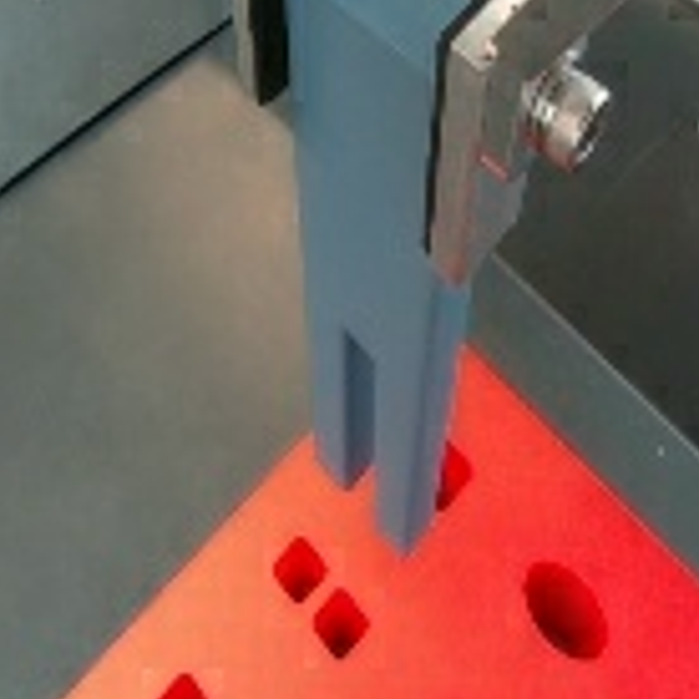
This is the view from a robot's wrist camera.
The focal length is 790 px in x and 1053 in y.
The depth of the bar @ column 387, row 316 is 0.170m.
Measured point to point, the bar @ column 387, row 316 and the surface at column 240, row 362 are 0.277m apart.
Weighing the surface at column 362, row 184 against the surface at column 357, row 514 for camera distance, the nearer is the surface at column 362, row 184.
Looking through the camera, the surface at column 367, row 108 is about 0.138m away.
Of the surface at column 240, row 362 and the surface at column 422, row 559, the one sitting further away is the surface at column 240, row 362.
A string stretched from the surface at column 645, row 615 to the surface at column 422, row 559 would measure 0.093m.
